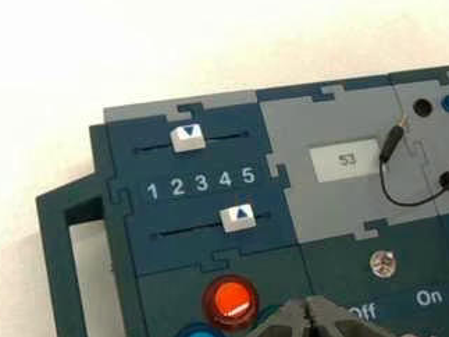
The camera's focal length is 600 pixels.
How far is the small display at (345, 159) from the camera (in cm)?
41.5
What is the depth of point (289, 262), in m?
0.366
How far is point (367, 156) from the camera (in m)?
0.403
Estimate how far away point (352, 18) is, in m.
0.547
